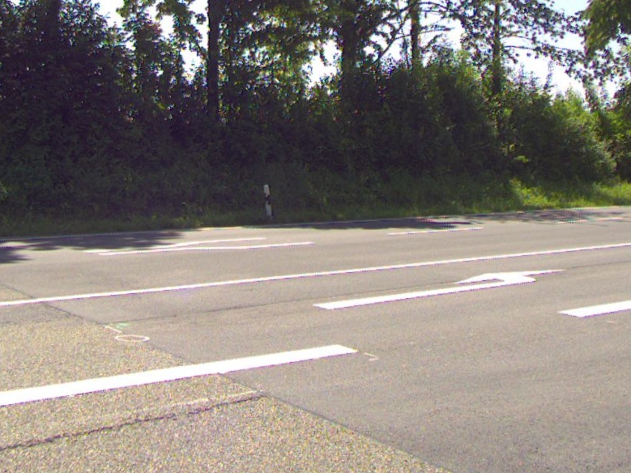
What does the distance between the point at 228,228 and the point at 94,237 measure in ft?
9.43

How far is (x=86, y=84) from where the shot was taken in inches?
827

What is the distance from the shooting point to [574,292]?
9.28 meters

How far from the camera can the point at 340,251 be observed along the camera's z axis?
1214cm

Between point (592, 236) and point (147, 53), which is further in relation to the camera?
point (147, 53)

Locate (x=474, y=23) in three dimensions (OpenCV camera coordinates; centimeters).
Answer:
(588, -774, 3093)

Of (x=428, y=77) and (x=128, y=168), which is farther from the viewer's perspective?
(x=428, y=77)

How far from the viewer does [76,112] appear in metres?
20.5

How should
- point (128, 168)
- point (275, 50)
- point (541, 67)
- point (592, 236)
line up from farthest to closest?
point (541, 67) → point (275, 50) → point (128, 168) → point (592, 236)

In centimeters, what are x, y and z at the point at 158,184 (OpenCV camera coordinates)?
(-424, -132, 2123)

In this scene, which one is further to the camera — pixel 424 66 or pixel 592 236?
pixel 424 66

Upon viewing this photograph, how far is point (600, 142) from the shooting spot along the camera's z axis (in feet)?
152

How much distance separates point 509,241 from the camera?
14081 mm

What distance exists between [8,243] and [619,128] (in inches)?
1616

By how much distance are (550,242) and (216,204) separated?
33.9 feet

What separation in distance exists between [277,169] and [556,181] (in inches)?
606

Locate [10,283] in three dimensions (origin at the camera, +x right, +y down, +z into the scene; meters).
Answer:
(-3.28, 0.51, 8.26)

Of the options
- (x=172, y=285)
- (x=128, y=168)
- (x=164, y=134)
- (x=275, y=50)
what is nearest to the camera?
(x=172, y=285)

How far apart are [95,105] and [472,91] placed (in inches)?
682

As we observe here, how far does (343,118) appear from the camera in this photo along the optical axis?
28160 mm

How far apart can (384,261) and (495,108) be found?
84.9 ft

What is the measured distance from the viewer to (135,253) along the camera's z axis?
10749 mm

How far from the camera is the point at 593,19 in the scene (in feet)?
133
